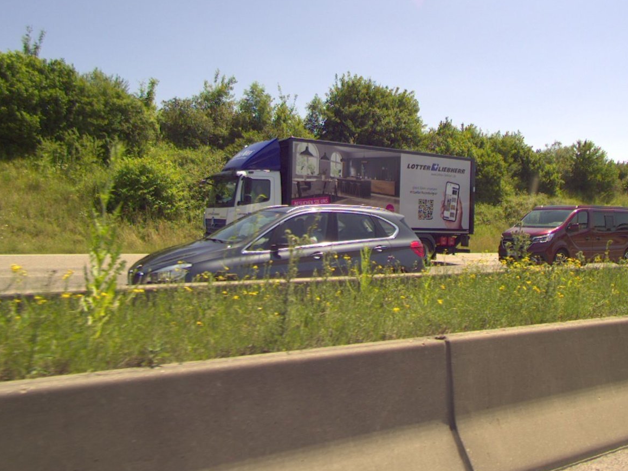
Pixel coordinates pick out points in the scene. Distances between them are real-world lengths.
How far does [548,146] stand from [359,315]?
54.7 meters

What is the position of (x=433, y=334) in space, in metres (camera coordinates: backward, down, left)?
(-3.24, 0.57, -0.73)

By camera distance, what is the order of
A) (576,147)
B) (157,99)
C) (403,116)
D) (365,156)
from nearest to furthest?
(365,156), (157,99), (403,116), (576,147)

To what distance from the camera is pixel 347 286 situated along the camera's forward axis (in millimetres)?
4621

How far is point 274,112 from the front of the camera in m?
33.3

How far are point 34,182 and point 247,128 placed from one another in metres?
11.5

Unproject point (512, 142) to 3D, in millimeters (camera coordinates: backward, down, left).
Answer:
(-46671, -7897, -17581)

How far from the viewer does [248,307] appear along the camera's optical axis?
3.20m

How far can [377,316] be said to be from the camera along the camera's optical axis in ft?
12.1

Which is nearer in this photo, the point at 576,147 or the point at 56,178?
the point at 56,178

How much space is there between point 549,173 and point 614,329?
45.1 m

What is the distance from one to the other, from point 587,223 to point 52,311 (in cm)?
1670

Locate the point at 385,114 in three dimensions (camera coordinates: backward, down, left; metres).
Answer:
(-36.01, -7.91, -4.90)

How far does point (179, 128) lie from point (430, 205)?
819 inches

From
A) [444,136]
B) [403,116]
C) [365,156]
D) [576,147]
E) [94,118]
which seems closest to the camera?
[365,156]

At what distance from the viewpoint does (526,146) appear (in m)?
44.3

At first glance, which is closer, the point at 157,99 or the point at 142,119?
the point at 142,119

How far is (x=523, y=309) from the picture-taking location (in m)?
3.87

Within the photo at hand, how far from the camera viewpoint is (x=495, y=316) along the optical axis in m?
3.67

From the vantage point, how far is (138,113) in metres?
29.3

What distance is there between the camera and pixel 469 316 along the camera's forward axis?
11.8 ft

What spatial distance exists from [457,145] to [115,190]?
81.8 feet

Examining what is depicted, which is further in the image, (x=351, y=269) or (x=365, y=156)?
(x=365, y=156)
